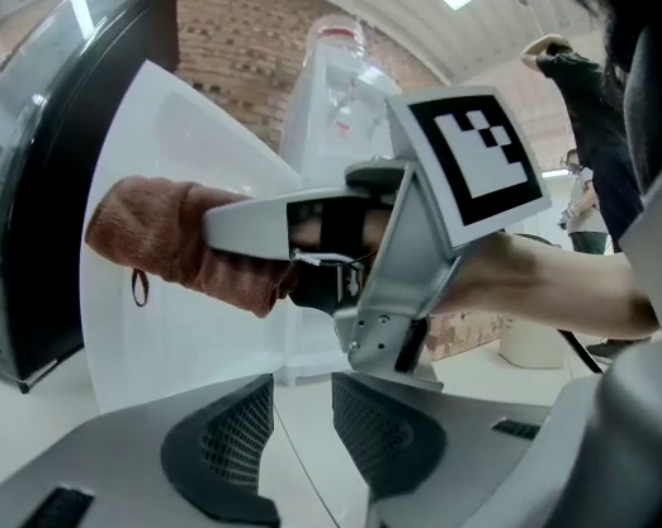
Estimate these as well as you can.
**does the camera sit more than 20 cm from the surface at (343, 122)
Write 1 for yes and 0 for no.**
1

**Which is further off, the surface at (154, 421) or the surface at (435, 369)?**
The surface at (435, 369) is further.

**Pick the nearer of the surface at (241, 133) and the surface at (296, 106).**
That's the surface at (241, 133).

